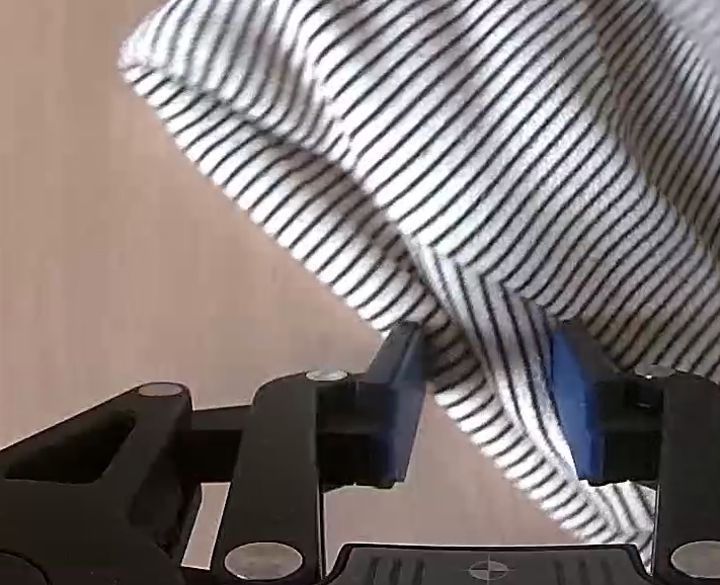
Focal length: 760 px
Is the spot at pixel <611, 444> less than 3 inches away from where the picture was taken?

no

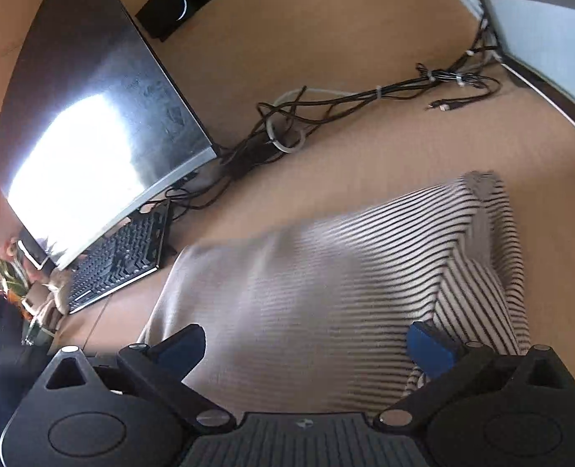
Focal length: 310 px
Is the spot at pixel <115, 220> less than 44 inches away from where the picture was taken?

yes

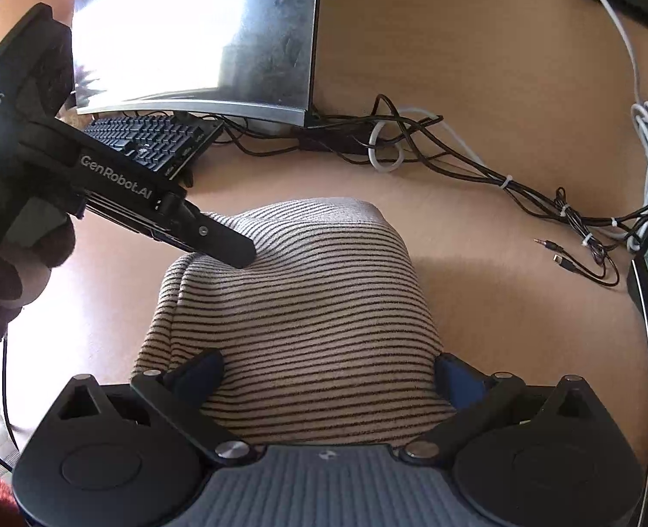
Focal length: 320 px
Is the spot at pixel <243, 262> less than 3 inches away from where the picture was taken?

no

